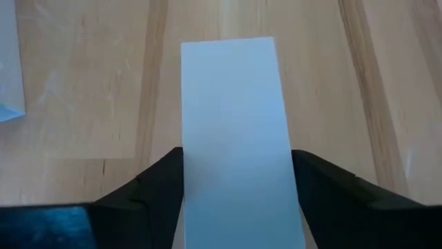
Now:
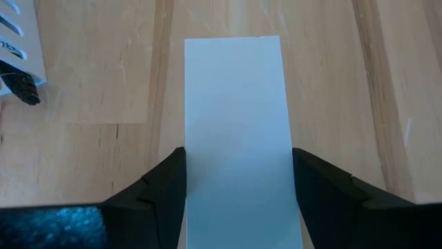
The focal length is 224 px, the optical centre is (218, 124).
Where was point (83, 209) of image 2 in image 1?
on the gripper
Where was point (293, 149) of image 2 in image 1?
on the gripper
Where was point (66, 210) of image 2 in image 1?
on the gripper
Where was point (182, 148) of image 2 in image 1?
on the gripper
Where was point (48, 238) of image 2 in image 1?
on the gripper
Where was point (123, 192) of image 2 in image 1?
on the gripper
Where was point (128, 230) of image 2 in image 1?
on the gripper
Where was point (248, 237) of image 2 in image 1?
out of view
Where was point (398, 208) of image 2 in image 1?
on the gripper
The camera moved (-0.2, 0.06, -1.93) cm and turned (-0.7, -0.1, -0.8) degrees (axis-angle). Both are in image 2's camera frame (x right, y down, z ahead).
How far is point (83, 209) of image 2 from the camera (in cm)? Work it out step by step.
Same point in image 1: it moves with the camera, so can't triangulate
Estimated depth: about 3.5 cm
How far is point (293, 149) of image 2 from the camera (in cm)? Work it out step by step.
Same point in image 1: it moves with the camera, so can't triangulate
Estimated depth: about 10.6 cm
